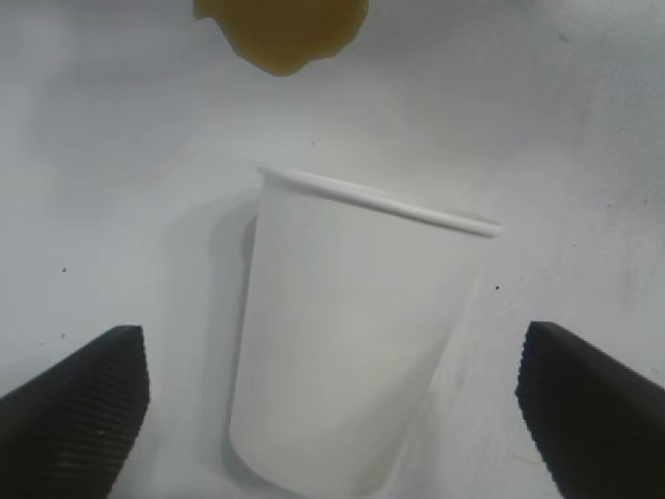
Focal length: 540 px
**Question:** The cup at (x=347, y=333) or pixel (x=173, y=386): which one is farther away from the camera?
**Answer:** pixel (x=173, y=386)

**Question:** How far is the stain at (x=281, y=29) from me, looking through this camera (millimeters)? Just the number.
**Answer:** 183

**Question:** Does pixel (x=89, y=280) sit beyond the 360 millimetres mark from the camera?
**Answer:** no

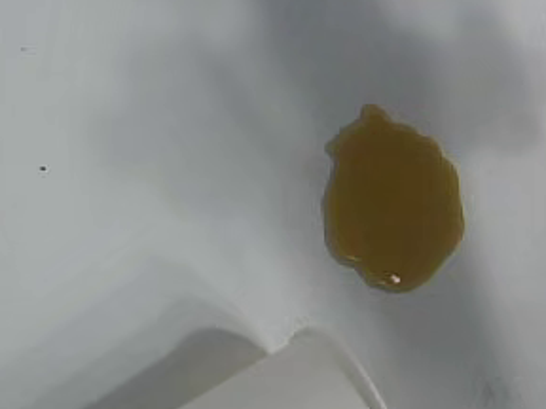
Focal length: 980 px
**Question:** Pixel (x=395, y=199) or pixel (x=275, y=368): which one is farther away from the camera?
**Answer:** pixel (x=395, y=199)

**Question:** How far is pixel (x=76, y=305) from me, looking through this camera (millimeters)? Just the number.
**Answer:** 306

**Question:** Does the stain at (x=395, y=203) sit beyond the 200 millimetres mark from the camera?
**Answer:** yes

